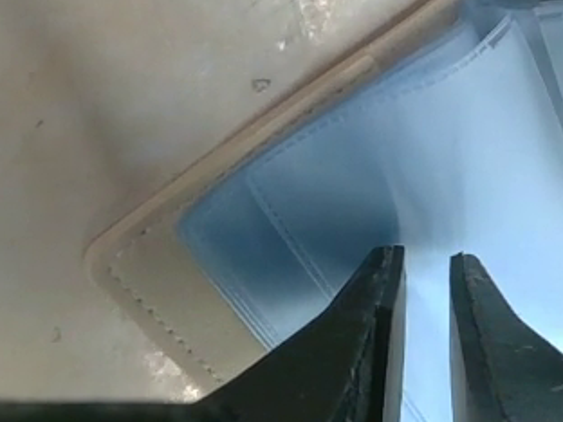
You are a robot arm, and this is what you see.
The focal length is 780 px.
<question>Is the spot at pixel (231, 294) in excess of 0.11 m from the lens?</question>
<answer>Yes</answer>
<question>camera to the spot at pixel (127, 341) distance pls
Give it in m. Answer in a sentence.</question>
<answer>I'd say 0.142 m.</answer>
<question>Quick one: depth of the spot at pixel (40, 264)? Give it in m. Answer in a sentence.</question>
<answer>The depth is 0.129 m.</answer>
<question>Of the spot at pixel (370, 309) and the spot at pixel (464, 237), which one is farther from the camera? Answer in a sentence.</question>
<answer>That's the spot at pixel (464, 237).</answer>
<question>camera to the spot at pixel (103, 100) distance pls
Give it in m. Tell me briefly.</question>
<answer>About 0.120 m from the camera.</answer>
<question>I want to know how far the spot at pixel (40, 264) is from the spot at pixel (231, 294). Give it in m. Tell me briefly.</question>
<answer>About 0.033 m apart.</answer>
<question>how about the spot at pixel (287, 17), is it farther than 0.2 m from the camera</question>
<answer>No</answer>
